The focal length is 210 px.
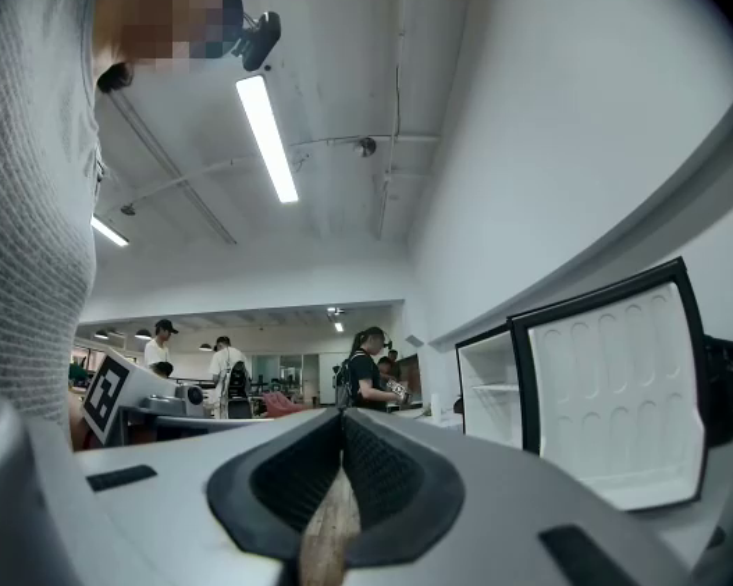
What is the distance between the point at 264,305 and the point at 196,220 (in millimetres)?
1676

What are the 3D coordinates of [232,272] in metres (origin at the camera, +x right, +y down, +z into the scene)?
(-2.034, -0.353, 2.861)

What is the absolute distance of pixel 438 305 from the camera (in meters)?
2.233

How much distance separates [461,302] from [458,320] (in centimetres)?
17.5

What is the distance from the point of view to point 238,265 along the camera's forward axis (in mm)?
2901

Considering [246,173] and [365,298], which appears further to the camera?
[365,298]

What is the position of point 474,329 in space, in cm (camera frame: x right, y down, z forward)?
(93.4, 29.6, 172.2)

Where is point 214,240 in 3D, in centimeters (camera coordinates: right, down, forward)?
(-254.0, -95.3, 302.2)

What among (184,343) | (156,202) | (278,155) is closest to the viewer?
(278,155)

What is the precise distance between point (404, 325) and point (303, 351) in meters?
2.269

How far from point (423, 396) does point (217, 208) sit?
12.234 feet

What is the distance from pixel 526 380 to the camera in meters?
0.381

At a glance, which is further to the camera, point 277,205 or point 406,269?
point 406,269

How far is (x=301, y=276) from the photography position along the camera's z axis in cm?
289.5

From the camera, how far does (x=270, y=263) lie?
2933 millimetres

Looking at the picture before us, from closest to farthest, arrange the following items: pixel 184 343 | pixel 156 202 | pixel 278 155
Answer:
pixel 278 155 < pixel 156 202 < pixel 184 343

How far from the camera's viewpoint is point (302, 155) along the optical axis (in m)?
1.843

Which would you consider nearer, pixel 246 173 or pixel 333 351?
pixel 246 173

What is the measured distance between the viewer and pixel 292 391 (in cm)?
383.8

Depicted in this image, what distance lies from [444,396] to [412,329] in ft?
2.989

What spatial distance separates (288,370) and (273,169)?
3667 millimetres

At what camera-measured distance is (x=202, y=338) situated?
388.9 cm

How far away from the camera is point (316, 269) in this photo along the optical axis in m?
2.943
